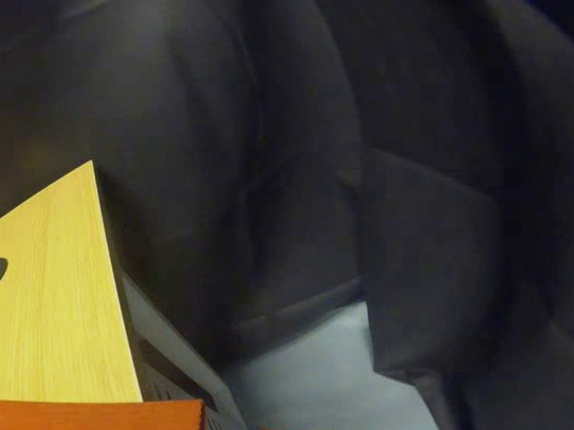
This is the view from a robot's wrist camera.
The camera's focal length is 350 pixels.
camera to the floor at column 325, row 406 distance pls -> 757 millimeters.
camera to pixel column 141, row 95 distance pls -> 388 millimeters.
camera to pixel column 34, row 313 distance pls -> 183 millimeters.
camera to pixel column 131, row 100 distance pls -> 385 millimeters.
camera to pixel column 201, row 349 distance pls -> 716 millimeters.
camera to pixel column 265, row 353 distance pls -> 878 millimeters.
